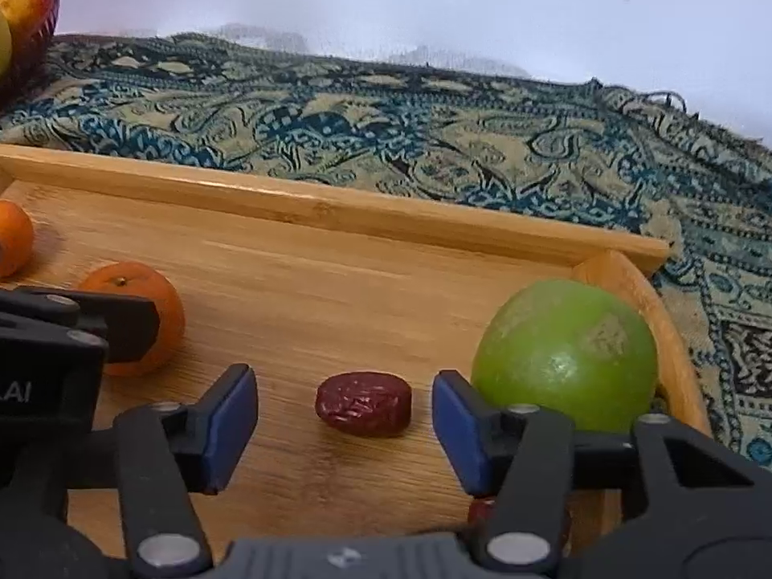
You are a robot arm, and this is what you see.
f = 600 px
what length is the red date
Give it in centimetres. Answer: close to 3.1 cm
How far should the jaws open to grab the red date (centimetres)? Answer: Probably around 2.1 cm.
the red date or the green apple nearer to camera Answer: The green apple is the nearer one.
